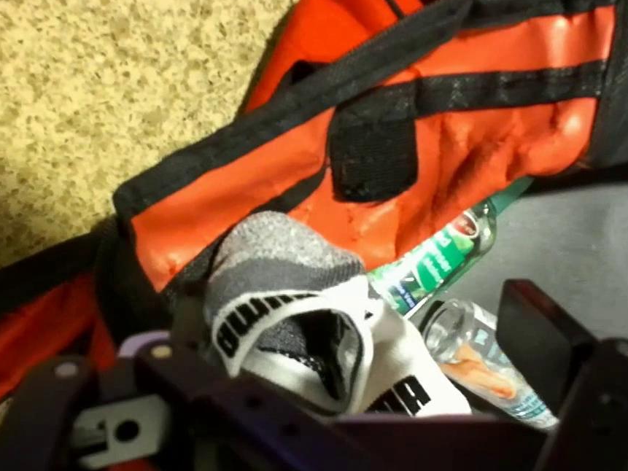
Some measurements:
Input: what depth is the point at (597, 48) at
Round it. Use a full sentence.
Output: The range from the camera to the point at (597, 48) is 20 cm.
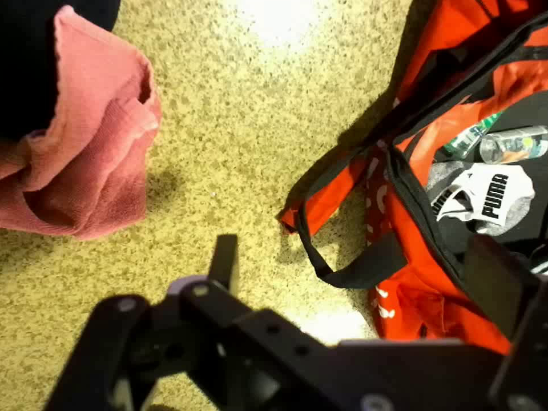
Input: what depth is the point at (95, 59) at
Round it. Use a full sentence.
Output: The range from the camera to the point at (95, 59) is 31 cm.
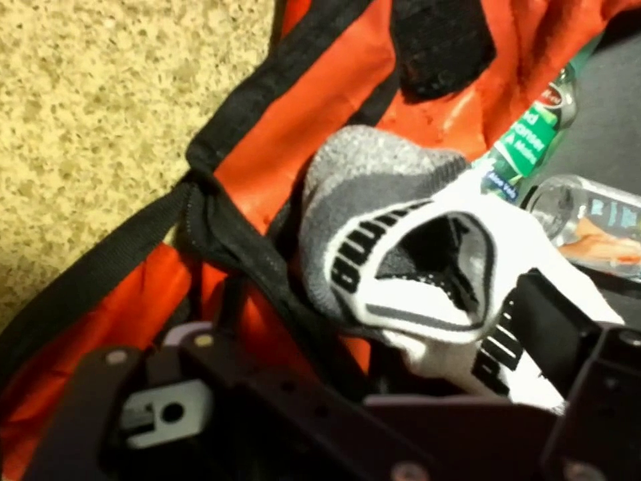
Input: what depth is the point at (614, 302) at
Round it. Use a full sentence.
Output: The range from the camera to the point at (614, 302) is 24 cm.
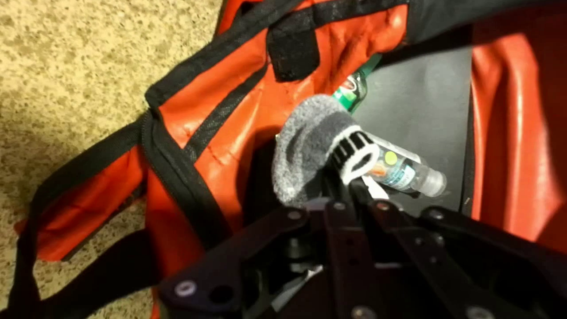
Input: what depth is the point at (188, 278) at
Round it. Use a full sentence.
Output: The range from the camera to the point at (188, 278) is 9 cm.
